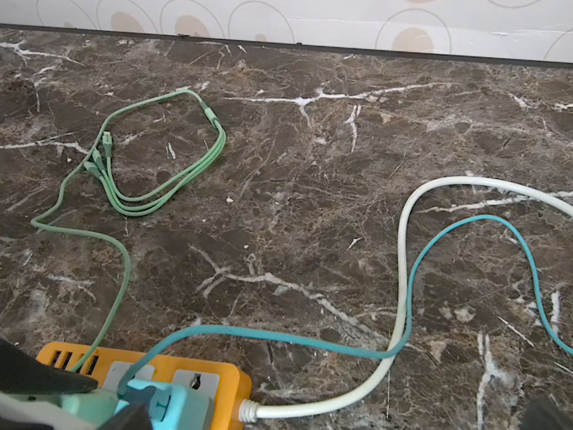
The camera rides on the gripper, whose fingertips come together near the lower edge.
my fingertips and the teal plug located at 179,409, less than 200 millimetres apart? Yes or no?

yes

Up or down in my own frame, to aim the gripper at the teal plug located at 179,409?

down

